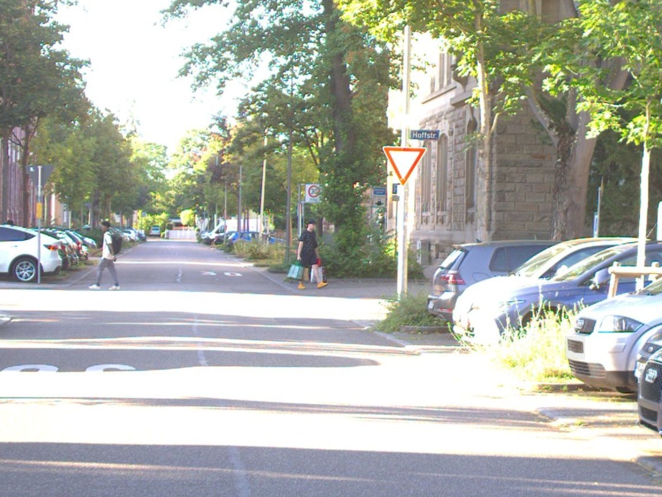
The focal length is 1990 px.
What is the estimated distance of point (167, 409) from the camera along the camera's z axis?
17.1 meters

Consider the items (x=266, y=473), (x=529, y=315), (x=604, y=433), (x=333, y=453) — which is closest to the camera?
(x=266, y=473)

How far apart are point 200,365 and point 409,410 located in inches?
217

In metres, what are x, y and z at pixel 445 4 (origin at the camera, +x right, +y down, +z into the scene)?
(1.84, -3.90, 32.10)

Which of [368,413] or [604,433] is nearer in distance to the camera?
[604,433]

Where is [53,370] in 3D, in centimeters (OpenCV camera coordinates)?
(-300, 131, 2164)

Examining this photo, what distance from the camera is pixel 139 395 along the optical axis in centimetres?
1850

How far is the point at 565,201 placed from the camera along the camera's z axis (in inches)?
2461

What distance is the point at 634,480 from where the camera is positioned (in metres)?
13.1

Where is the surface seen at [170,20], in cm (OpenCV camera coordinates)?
(-502, -709, 6247)

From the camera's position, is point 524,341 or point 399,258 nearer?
point 524,341

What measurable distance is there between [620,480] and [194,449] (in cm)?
305

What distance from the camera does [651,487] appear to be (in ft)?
41.8

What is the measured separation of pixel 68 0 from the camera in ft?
238

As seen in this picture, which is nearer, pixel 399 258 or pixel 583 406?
pixel 583 406

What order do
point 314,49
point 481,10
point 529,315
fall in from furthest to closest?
point 314,49 → point 481,10 → point 529,315

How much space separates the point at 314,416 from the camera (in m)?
16.9

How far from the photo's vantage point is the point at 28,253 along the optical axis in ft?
183

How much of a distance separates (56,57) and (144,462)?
5872 centimetres

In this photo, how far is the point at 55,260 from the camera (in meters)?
54.8

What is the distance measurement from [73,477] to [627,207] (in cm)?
4440

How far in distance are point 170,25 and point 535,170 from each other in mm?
12280

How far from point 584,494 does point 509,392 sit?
7853mm
